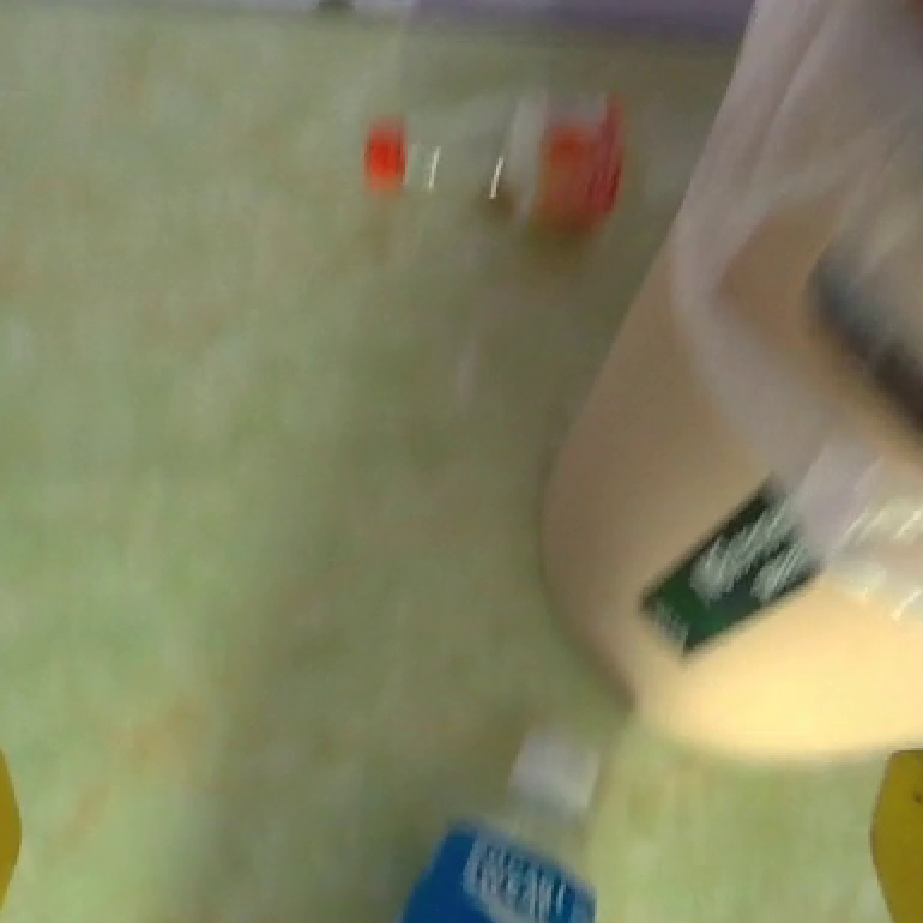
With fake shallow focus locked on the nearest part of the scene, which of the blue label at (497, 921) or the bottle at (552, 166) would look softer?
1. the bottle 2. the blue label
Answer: 1. the bottle
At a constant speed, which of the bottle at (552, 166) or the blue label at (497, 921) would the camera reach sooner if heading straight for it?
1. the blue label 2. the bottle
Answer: 1. the blue label
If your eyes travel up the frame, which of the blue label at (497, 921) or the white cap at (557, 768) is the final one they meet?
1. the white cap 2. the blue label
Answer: 1. the white cap
